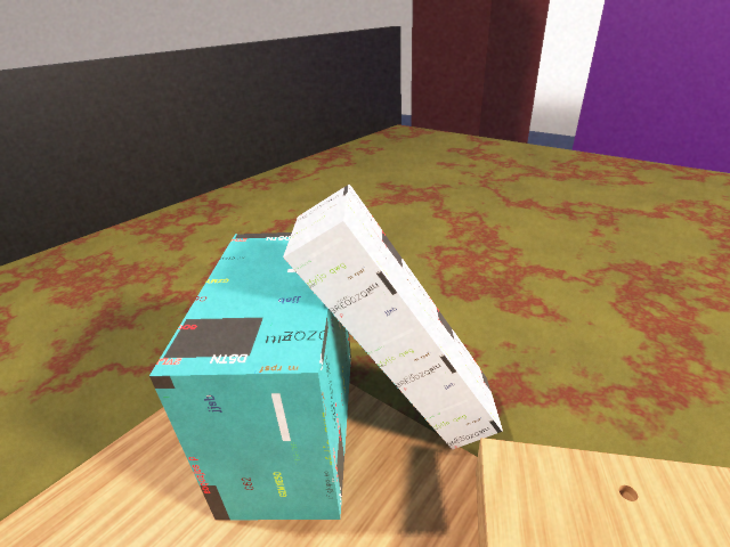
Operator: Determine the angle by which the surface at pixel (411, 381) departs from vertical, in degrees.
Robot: 0°
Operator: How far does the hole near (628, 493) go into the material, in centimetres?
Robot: 0.5 cm
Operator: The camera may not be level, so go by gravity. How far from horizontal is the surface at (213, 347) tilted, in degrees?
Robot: 0°
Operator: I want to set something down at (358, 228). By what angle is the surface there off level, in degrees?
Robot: 60°
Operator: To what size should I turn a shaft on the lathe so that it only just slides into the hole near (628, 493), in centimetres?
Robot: 0.8 cm
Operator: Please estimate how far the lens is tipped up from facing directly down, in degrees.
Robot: 57°
